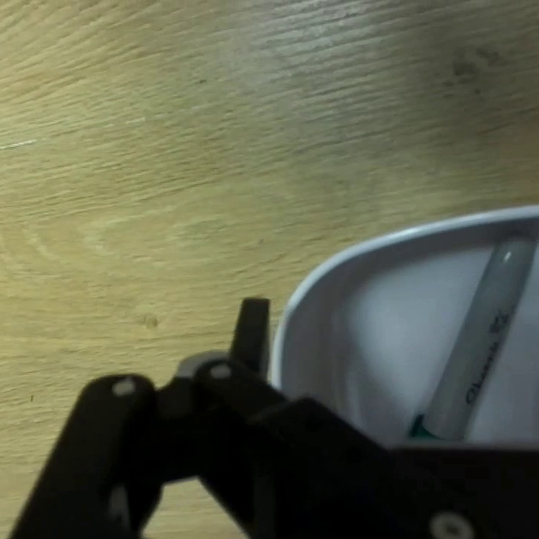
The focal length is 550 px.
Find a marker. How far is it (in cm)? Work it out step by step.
Pixel: (484, 336)
Endpoints: (459, 332), (499, 348)
Size in the image = sqrt((499 - 459)^2 + (348 - 332)^2) = 43 px
True size: about 1.7 cm
Depth = focal length * true size / size in the image = 550 * 1.7 / 43 = 21.7 cm
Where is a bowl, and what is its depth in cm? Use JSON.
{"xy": [394, 315], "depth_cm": 23.3}
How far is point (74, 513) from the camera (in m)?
0.079
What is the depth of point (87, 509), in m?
0.079
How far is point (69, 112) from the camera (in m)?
0.258
